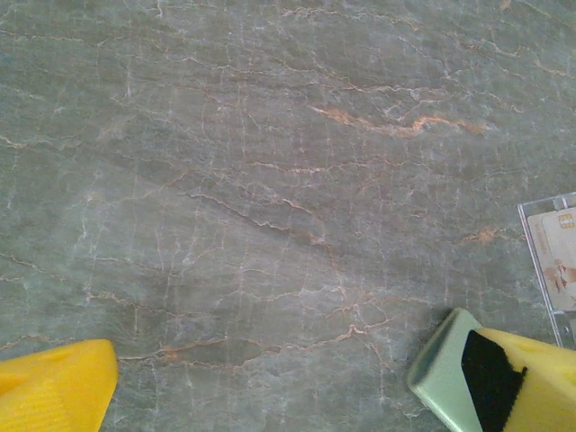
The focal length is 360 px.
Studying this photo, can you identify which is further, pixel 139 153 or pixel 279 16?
pixel 279 16

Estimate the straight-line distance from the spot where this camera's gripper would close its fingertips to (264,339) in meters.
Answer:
0.14

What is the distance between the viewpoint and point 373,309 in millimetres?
260

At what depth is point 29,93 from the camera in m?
0.21

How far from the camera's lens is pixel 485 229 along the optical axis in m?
0.31

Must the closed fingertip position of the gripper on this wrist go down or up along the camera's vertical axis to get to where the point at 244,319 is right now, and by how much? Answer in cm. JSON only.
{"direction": "down", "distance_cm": 3.2}

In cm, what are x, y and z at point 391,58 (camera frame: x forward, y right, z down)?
(30.9, 9.4, -13.9)

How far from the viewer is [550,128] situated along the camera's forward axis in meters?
0.36

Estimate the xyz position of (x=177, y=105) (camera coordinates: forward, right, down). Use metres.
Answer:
(0.242, -0.073, -0.076)

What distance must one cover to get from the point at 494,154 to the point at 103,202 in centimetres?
33.0

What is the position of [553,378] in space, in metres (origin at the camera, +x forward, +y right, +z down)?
(0.064, 0.049, 0.029)

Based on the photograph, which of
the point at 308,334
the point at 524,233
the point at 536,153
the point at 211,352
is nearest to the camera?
the point at 211,352

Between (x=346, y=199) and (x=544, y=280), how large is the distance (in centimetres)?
20.4

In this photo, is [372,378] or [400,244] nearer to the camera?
[372,378]

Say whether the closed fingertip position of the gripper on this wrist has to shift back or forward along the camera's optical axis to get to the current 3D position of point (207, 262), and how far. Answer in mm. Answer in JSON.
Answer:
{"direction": "forward", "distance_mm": 135}

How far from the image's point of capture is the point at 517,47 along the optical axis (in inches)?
14.44

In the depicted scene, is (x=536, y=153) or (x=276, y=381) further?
(x=536, y=153)

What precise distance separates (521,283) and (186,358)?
11.27 inches

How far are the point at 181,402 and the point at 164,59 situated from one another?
0.22 m

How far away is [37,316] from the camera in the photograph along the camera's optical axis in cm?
19.4

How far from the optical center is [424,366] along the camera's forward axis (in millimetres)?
247

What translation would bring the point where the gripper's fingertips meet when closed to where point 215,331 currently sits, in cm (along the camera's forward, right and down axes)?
(12.9, -4.4, 3.8)

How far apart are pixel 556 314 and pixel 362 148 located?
230mm

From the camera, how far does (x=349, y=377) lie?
24.4 cm

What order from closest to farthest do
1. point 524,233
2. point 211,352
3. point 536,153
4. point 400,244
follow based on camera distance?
point 211,352, point 400,244, point 524,233, point 536,153

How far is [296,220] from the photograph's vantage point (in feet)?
0.83

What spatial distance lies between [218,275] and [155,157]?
87mm
